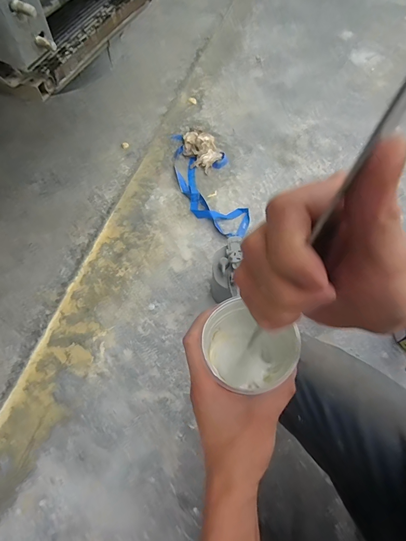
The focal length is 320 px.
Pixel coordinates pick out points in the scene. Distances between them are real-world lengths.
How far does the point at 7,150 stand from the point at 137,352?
836 millimetres

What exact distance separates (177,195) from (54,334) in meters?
0.525

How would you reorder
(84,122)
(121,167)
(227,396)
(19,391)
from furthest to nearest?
1. (84,122)
2. (121,167)
3. (19,391)
4. (227,396)

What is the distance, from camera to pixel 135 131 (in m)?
1.090

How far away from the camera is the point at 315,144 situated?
3.619ft

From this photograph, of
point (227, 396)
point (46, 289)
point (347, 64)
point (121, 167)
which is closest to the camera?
point (227, 396)

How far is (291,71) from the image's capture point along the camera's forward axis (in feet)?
4.281

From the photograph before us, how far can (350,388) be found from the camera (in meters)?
0.466

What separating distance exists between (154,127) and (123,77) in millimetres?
294

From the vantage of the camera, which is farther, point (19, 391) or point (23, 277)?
point (23, 277)

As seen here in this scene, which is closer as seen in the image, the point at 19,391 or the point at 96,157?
the point at 19,391

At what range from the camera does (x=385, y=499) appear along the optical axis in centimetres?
40.2

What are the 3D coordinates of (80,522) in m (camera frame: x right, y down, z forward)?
(-0.239, 0.490, 0.619)

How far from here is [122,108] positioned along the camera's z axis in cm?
116.1

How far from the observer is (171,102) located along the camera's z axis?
1.176 m

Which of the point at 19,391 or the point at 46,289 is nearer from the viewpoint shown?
the point at 19,391

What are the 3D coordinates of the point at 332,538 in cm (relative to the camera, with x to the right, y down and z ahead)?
(24.4, 50.8, 60.2)

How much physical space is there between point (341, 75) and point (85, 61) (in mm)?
1133

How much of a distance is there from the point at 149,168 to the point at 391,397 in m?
0.899

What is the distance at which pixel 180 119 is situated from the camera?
1.152 meters

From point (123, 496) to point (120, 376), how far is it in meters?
0.235

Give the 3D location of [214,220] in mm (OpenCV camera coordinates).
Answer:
(34, -144, 923)

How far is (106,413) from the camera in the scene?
712mm
